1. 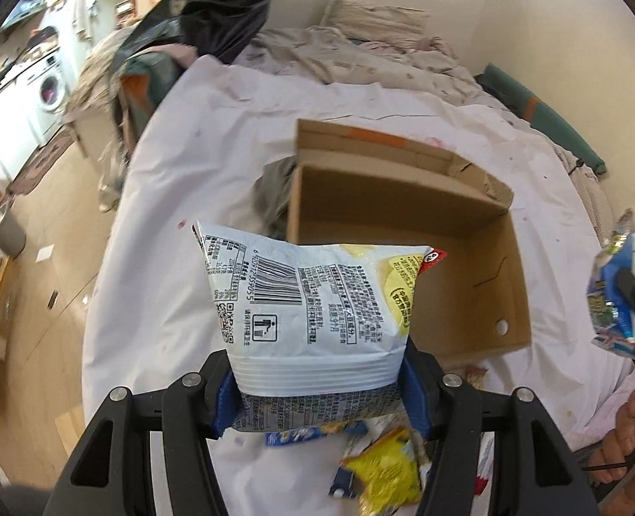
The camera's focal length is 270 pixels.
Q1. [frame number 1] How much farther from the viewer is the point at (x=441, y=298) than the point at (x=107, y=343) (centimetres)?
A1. 9.2 cm.

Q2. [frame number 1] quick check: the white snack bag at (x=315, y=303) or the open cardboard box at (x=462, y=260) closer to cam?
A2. The white snack bag.

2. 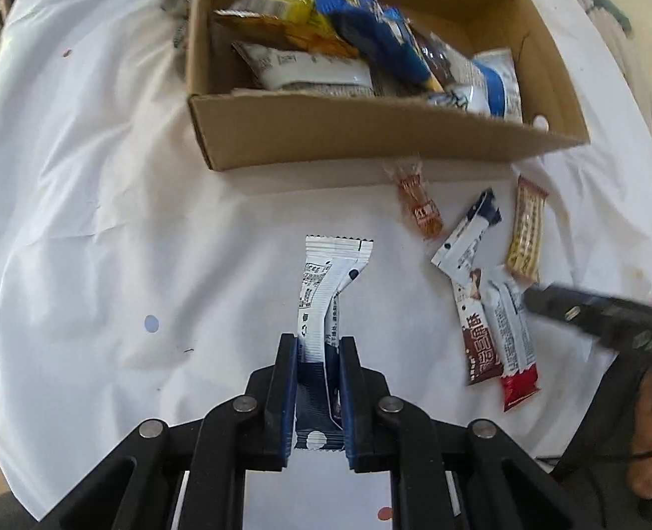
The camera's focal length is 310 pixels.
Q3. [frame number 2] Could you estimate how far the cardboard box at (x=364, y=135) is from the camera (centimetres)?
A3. 15.8 cm.

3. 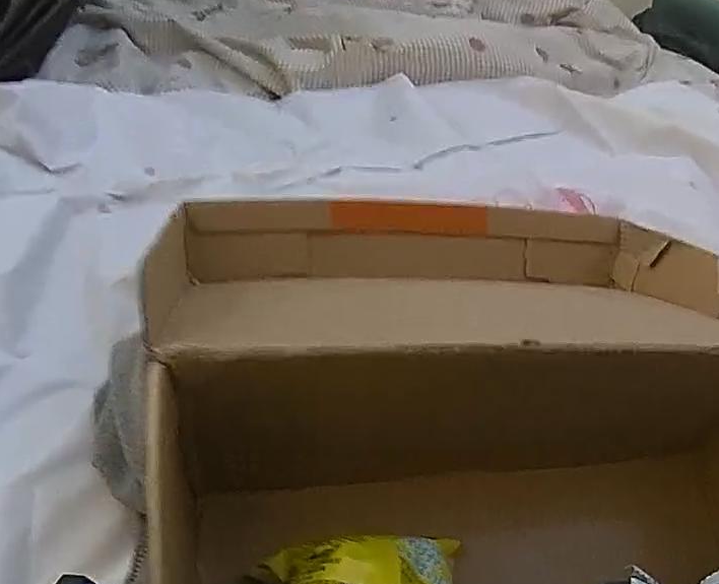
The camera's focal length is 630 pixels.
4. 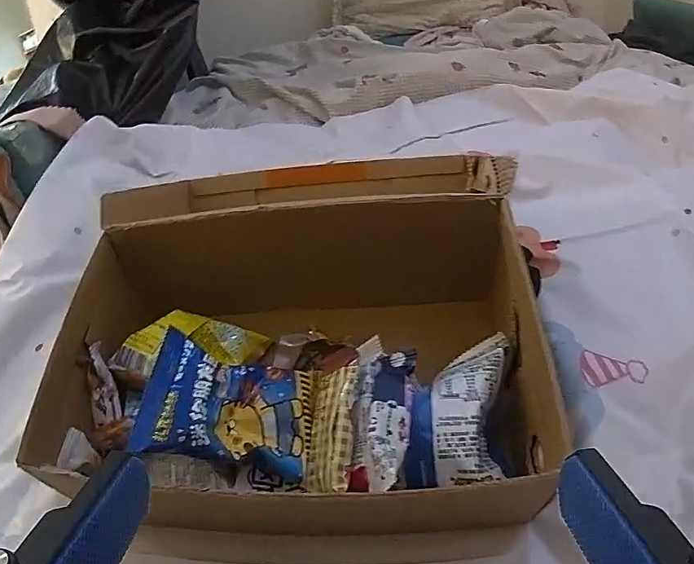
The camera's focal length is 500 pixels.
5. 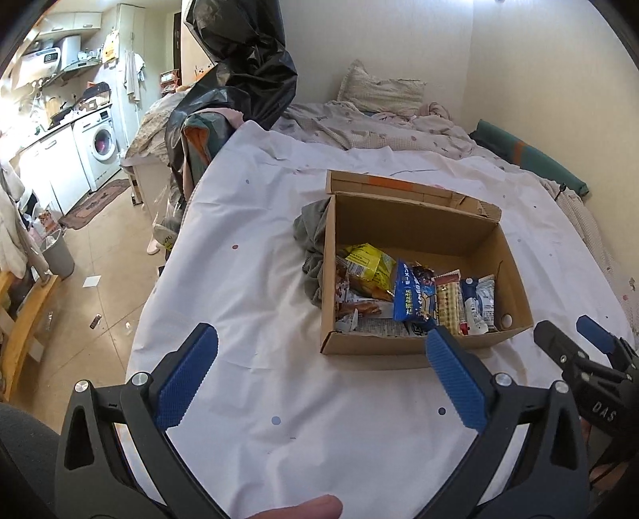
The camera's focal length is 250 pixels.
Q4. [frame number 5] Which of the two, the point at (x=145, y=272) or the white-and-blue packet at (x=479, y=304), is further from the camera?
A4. The point at (x=145, y=272).

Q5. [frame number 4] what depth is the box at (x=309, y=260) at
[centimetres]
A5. 35.1 cm.

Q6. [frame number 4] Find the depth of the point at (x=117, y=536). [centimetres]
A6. 8.4 cm.

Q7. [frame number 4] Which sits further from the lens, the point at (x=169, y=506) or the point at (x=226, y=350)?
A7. The point at (x=226, y=350).

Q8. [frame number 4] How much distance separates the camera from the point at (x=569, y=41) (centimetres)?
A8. 100.6 cm.

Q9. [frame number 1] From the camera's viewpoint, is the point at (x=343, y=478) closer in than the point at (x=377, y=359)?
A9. Nope.

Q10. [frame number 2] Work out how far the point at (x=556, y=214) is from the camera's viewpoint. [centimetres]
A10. 23.4 cm.

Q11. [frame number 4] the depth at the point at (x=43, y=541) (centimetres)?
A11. 6.7 cm.

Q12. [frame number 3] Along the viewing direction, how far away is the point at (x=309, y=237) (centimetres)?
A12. 36.6 cm.

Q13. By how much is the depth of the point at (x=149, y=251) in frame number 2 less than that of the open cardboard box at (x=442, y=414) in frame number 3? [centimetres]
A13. 6.9 cm.

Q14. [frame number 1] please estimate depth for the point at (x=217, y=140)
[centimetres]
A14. 40.5 cm.

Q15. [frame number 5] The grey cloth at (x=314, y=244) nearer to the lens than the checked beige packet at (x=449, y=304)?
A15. Nope.

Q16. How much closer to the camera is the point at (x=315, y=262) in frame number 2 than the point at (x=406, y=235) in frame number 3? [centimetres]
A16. 25.4 cm.

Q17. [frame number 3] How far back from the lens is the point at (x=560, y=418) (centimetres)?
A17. 25.1 cm.

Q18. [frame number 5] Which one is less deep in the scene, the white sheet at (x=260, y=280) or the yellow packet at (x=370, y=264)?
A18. The yellow packet.

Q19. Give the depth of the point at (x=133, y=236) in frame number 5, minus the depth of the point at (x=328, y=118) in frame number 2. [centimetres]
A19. 104.5 cm.

